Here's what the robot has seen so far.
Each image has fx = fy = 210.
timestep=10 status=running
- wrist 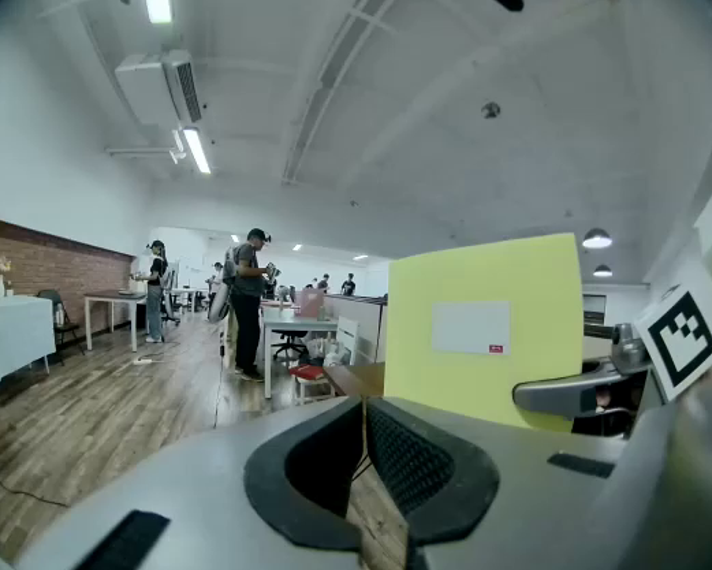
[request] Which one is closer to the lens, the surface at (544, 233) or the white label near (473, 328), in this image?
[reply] the white label near (473, 328)
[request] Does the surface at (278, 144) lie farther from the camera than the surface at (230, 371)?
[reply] yes
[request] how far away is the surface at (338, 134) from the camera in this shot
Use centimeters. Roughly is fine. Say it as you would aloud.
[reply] two hundred seventy-seven centimetres
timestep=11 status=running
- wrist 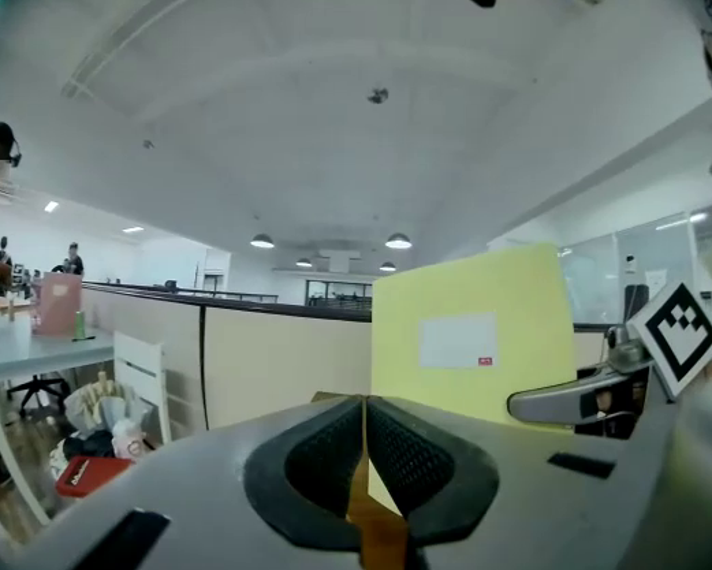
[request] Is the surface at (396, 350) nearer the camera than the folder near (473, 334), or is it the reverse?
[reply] the folder near (473, 334)
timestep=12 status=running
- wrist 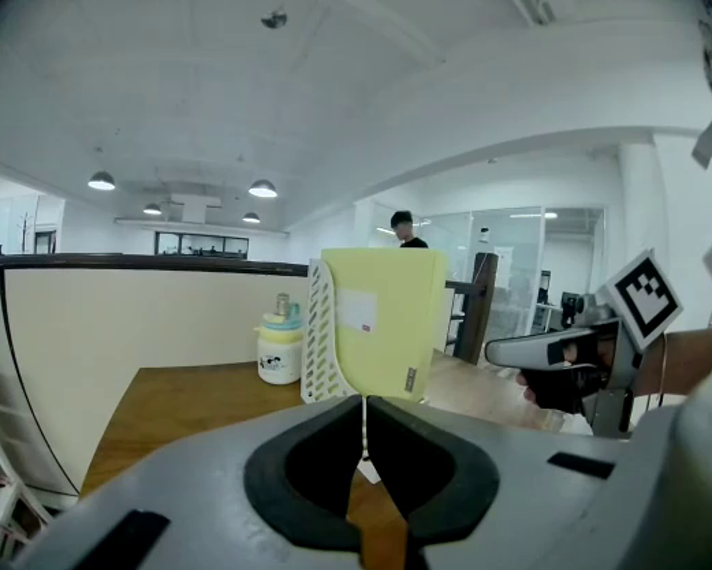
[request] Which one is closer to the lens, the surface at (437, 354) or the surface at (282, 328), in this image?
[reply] the surface at (282, 328)
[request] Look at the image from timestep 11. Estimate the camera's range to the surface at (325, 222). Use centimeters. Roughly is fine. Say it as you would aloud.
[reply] five hundred seven centimetres
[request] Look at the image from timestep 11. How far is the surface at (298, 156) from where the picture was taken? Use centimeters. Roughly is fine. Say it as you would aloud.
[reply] three hundred four centimetres
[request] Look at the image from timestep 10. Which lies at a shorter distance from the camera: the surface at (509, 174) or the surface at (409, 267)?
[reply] the surface at (409, 267)
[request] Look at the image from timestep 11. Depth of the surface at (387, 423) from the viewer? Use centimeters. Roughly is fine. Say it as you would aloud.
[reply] eight centimetres
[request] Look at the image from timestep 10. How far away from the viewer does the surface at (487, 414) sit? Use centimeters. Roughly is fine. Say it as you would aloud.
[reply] seventeen centimetres
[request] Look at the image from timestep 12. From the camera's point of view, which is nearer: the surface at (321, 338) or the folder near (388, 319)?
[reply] the folder near (388, 319)
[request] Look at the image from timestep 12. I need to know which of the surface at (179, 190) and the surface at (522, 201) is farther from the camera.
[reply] the surface at (179, 190)
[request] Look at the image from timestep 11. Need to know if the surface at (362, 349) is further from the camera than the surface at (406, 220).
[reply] no
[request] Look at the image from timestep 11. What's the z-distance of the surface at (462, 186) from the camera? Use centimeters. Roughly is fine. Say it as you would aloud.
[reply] three hundred thirty-one centimetres
